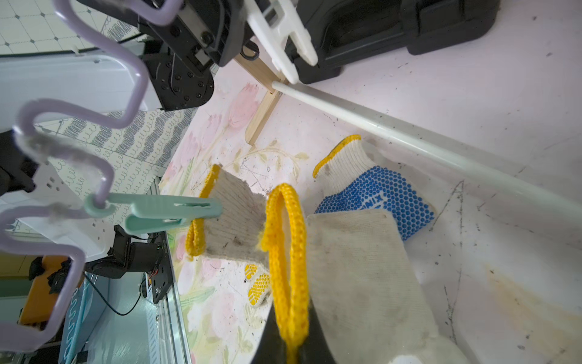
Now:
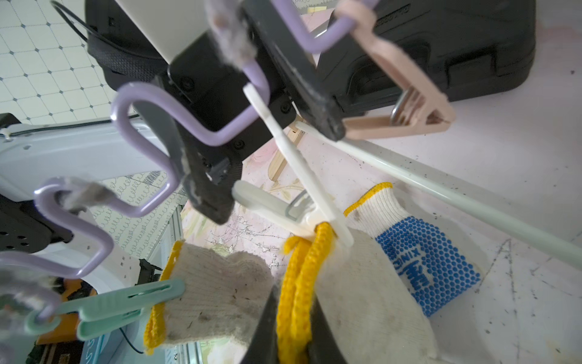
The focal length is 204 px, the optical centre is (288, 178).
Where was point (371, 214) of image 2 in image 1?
[340, 166]
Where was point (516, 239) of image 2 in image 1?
[468, 180]
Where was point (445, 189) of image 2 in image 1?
[410, 139]
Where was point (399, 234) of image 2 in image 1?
[365, 183]
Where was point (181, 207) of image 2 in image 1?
[159, 178]
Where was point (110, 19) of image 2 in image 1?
out of view
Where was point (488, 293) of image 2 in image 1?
[440, 230]
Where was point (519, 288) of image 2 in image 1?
[466, 222]
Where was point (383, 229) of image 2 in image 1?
[351, 180]
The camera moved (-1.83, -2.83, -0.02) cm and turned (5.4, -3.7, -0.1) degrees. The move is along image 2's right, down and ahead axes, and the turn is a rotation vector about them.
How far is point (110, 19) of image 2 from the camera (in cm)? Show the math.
In image 1: out of view, so can't triangulate
Depth by eye ≈ 14.3 cm
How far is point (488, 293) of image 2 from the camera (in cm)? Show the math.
In image 1: (440, 230)
Lens distortion: small, but non-square pixels can throw off triangulation
Depth by eye ≈ 16.6 cm
